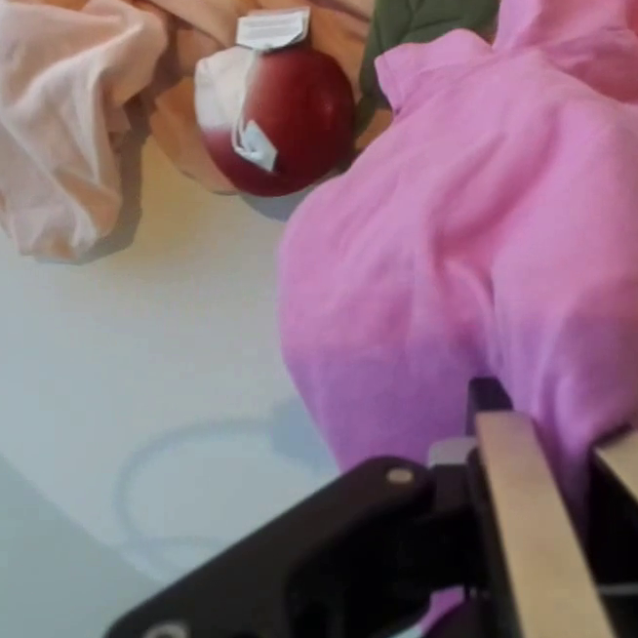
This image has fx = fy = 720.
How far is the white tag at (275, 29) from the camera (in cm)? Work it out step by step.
True size ≈ 3.5 cm
Opposite edges: (237, 32), (308, 27)
Apparent size = √((308 − 237)² + (32 − 27)²) = 71 px
Depth = focal length × true size ÷ apparent size = 720 × 3.5 ÷ 71 = 35.5 cm
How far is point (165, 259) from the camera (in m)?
0.441
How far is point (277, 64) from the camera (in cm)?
33.7
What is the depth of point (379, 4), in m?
0.358
